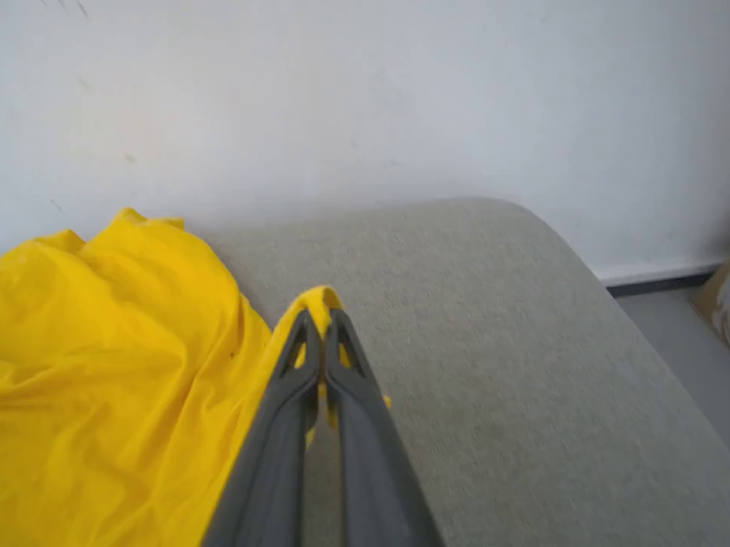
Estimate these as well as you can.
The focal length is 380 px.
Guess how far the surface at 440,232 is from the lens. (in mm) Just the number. 373
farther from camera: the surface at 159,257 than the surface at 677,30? No
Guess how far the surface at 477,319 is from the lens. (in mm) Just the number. 294
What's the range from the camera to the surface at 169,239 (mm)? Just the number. 323
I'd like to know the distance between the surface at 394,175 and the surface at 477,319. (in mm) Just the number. 253
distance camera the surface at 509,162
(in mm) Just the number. 496
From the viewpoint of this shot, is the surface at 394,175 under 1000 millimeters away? Yes
